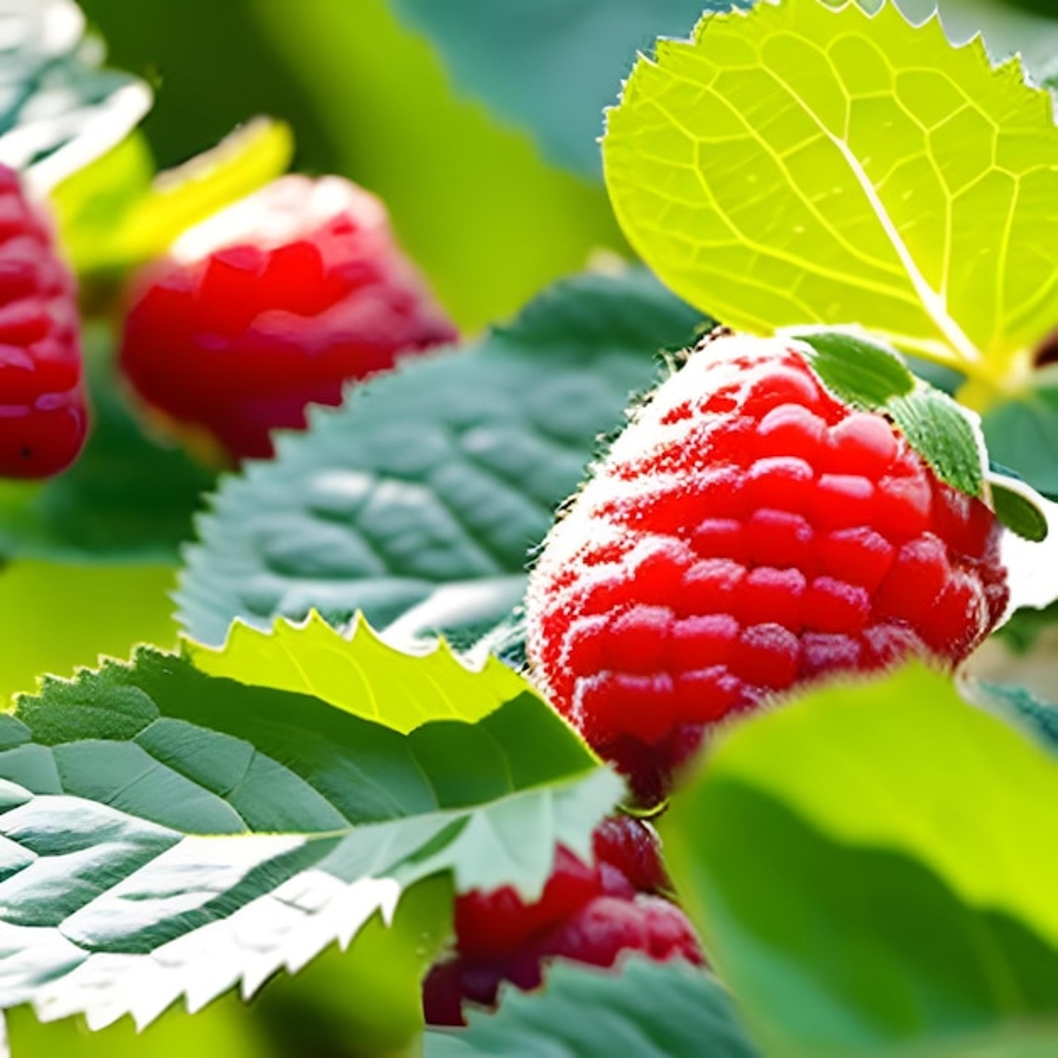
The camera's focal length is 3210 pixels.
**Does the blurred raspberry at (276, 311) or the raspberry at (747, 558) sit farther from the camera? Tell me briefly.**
The blurred raspberry is farther.

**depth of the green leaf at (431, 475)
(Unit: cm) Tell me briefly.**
Approximately 17.3 centimetres.

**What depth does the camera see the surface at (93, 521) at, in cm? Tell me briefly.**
About 19.5 centimetres.

